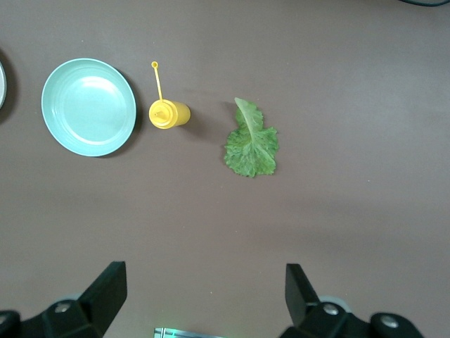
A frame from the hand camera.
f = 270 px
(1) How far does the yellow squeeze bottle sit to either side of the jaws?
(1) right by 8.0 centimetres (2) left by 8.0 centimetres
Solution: 2
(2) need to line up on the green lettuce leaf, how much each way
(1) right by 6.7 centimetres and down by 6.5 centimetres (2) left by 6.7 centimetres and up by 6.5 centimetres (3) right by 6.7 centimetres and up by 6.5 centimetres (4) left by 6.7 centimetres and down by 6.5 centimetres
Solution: 3
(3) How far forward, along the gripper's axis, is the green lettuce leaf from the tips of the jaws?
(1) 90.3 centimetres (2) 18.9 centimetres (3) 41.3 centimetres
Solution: 3
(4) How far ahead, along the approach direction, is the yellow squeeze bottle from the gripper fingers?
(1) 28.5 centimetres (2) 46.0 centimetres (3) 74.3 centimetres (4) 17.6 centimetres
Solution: 1
